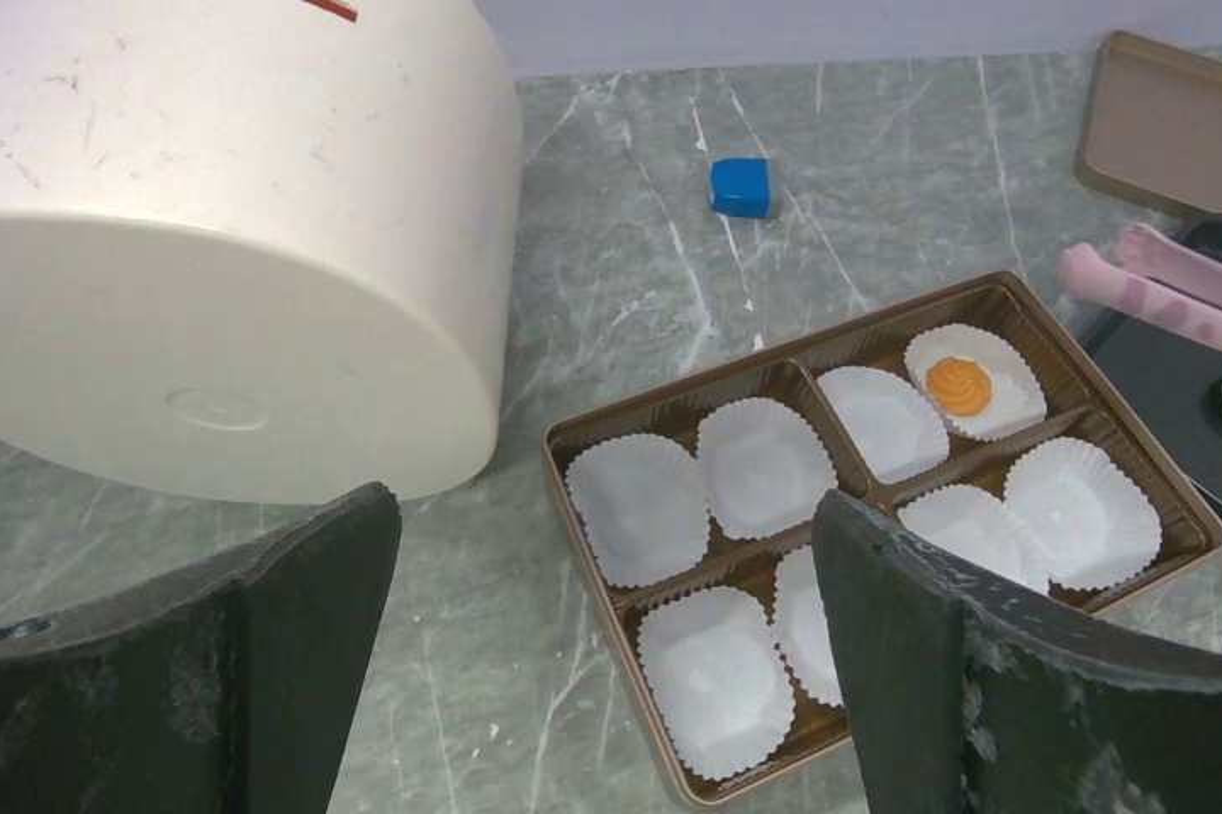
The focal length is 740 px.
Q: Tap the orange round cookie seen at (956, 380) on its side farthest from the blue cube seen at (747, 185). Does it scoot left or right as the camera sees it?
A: Left
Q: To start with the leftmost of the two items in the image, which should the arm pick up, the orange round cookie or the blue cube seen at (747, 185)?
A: The blue cube
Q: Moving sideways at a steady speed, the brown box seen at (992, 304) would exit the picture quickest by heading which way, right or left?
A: Right
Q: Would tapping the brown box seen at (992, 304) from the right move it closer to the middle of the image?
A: Yes
